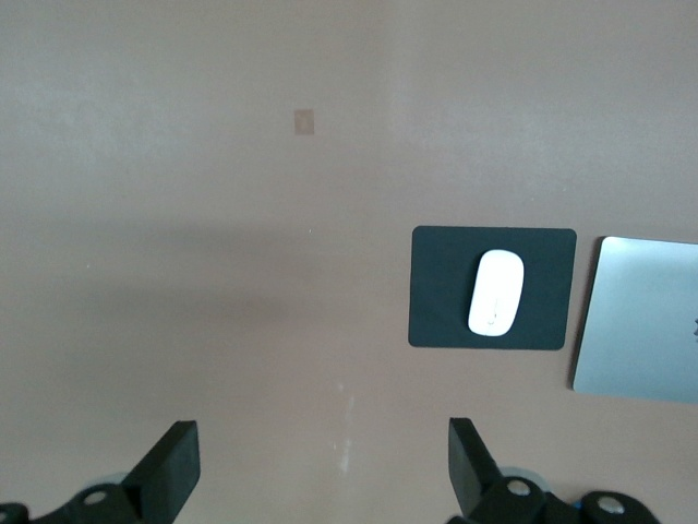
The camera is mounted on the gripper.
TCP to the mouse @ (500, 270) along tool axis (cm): 37.3
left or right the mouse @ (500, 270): right
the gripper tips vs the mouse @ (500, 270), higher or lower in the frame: lower
